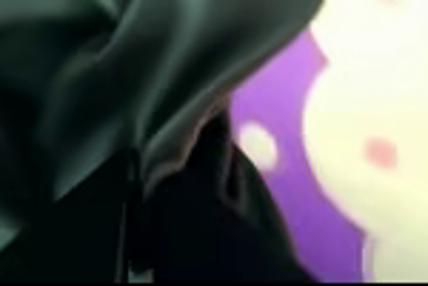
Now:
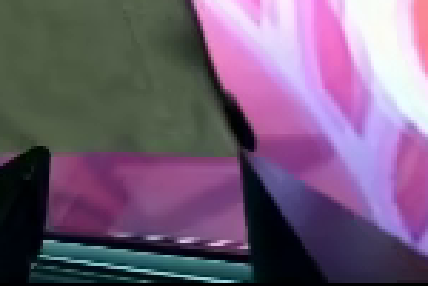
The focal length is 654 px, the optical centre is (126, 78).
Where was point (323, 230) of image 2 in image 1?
on the gripper
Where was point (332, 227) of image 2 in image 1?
on the gripper
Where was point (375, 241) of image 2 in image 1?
on the gripper
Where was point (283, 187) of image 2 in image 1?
on the gripper
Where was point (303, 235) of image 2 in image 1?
on the gripper
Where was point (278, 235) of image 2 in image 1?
on the gripper
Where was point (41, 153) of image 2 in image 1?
on the gripper
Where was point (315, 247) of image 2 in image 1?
on the gripper
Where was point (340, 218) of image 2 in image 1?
on the gripper
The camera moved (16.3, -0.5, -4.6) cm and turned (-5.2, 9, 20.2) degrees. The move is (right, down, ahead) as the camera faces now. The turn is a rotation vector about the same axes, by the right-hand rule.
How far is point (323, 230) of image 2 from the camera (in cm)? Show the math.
Match in image 1: it moves with the camera, so can't triangulate
Depth ≈ 11.8 cm
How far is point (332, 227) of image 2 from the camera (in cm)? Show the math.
Match in image 1: it moves with the camera, so can't triangulate
Depth ≈ 11.9 cm
